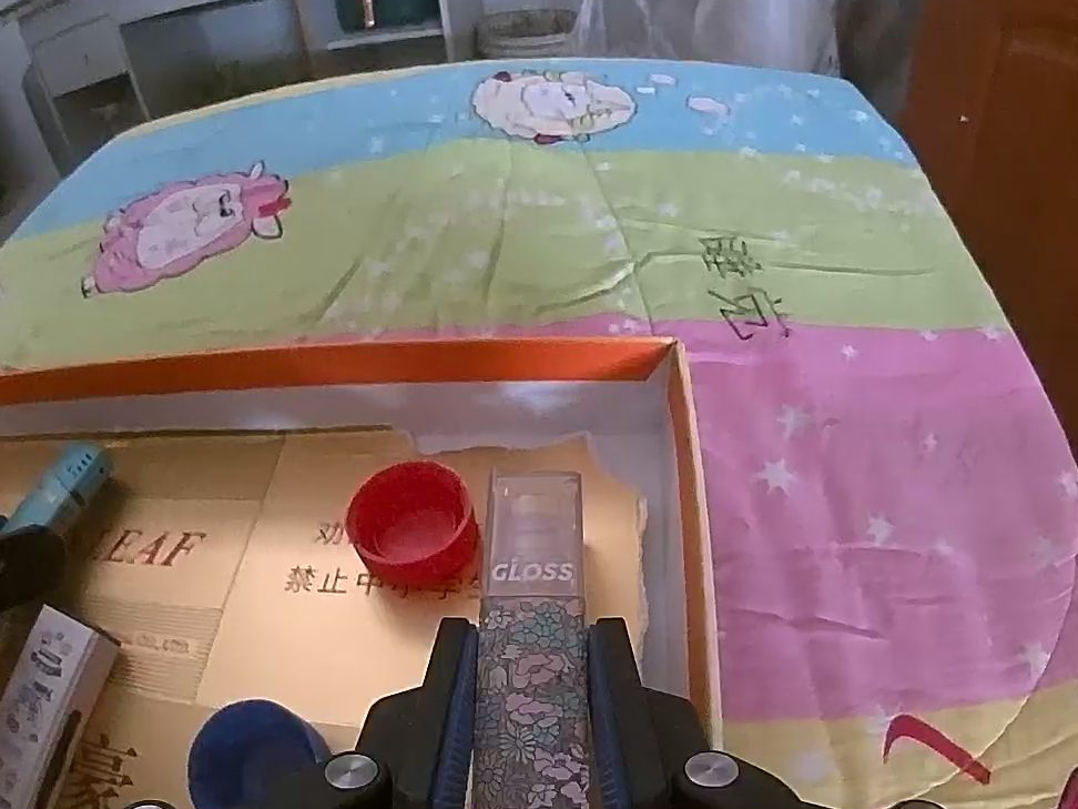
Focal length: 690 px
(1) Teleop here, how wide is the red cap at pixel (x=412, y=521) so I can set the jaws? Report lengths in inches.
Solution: 1.2 in
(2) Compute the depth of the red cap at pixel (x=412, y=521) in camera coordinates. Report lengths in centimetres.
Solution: 16.7 cm
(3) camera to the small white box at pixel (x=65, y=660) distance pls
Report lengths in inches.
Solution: 5.2 in
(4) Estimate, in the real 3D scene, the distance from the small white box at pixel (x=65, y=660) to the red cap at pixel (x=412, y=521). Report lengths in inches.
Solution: 3.8 in
